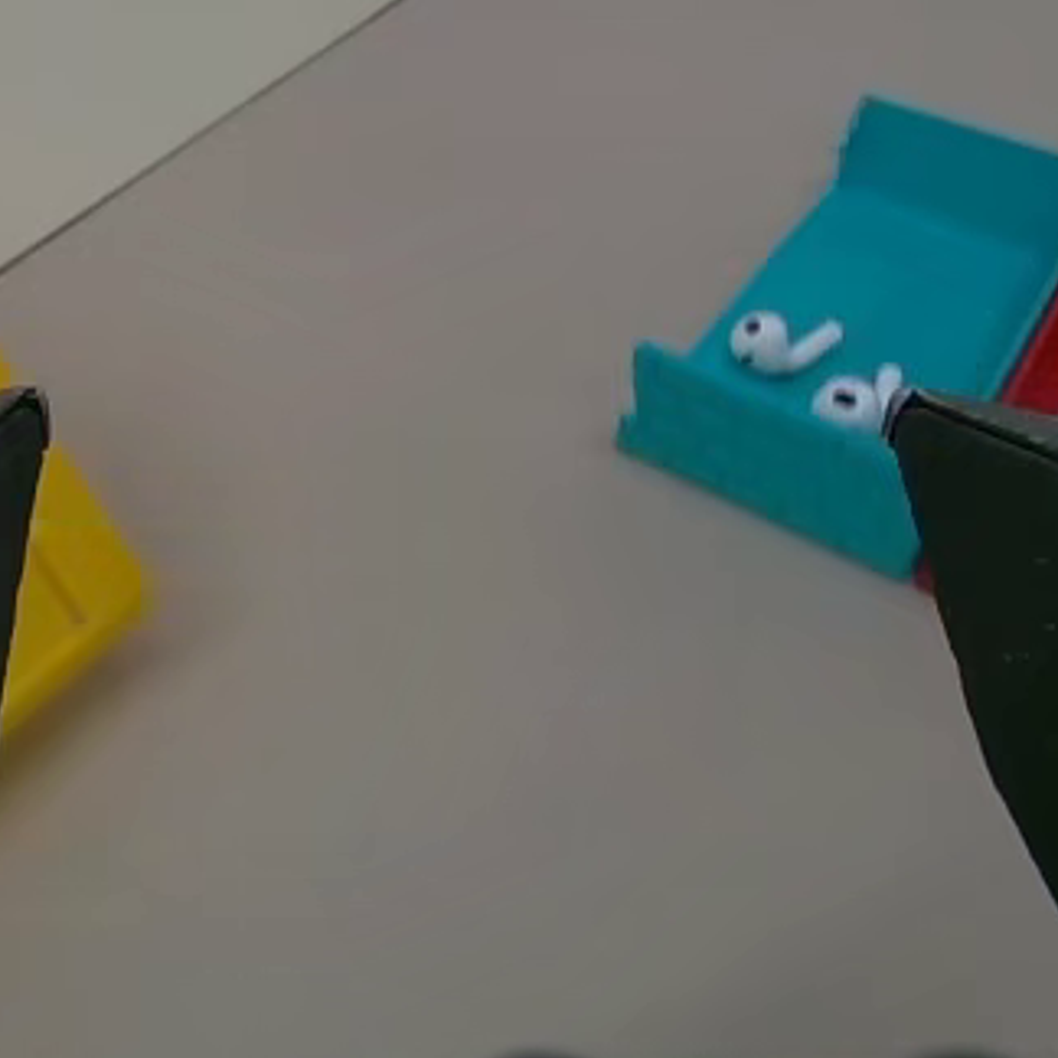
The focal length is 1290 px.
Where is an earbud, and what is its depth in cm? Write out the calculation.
Position in the image: (759, 344)
Endpoints: (729, 342), (837, 342)
Size in pixels = 837 − 729 = 108 px
Actual size ≈ 2.8 cm
Depth = focal length × actual size ÷ size in pixels = 1290 × 2.8 ÷ 108 = 33.4 cm
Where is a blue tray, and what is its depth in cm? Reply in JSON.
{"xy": [948, 230], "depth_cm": 36.6}
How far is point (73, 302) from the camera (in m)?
0.348
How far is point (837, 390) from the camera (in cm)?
30.2
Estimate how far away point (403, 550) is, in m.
0.281
